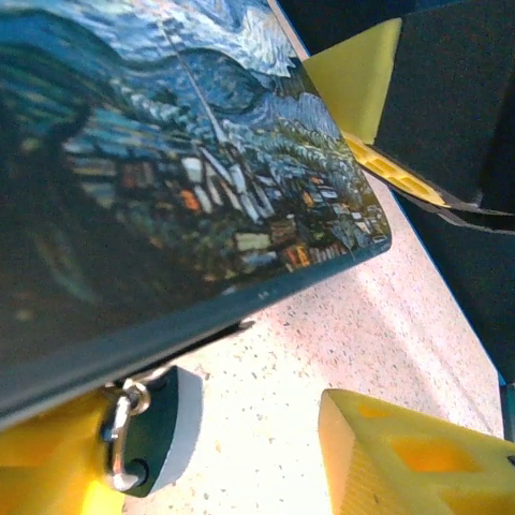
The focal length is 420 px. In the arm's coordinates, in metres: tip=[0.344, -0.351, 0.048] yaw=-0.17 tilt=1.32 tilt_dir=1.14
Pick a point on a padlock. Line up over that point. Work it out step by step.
Padlock: at (150, 424)
Where the gripper would land: (129, 445)
Gap right in the picture: about -0.018 m (measured parallel to the ground, though from here the point appears right of the landing spot)
Gap up in the picture: about -0.007 m (measured parallel to the ground, though from here the point appears above the landing spot)
Picture right, in the arm's axes = (cos(yaw), sin(yaw)) = (cos(-0.17), sin(-0.17)) = (0.986, -0.169)
Picture up, in the arm's axes = (-sin(yaw), cos(yaw)) = (0.169, 0.986)
Move = gap right * picture right + gap up * picture up = -0.018 * (0.986, -0.169) + (-0.007) * (0.169, 0.986) = (-0.019, -0.004) m
Target = tip + move = (0.344, -0.351) + (-0.019, -0.004) = (0.325, -0.355) m
Distance to move = sqrt((-0.019)^2 + (-0.004)^2) = 0.019 m
Lined up before the move (within 0.02 m)? 0.019 < 0.02, so yes
